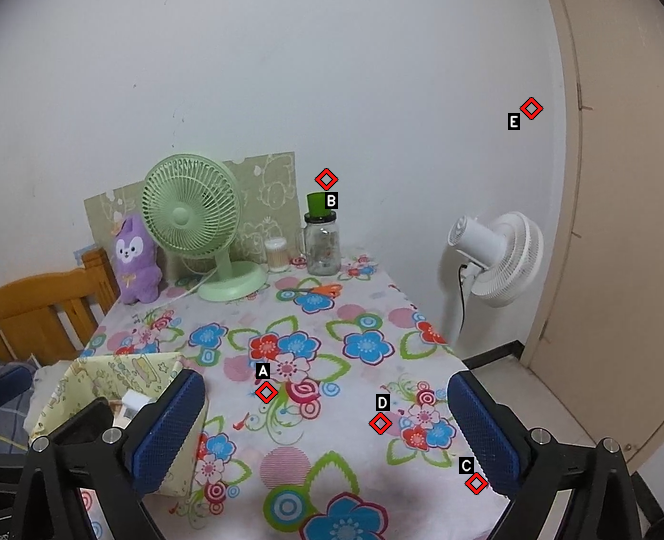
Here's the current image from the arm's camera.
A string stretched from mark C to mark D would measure 0.14 m.
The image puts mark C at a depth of 0.22 m.
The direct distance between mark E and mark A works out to 1.18 m.
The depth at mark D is 0.32 m.
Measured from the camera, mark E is 0.76 m away.
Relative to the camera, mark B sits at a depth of 0.74 m.
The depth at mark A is 0.38 m.
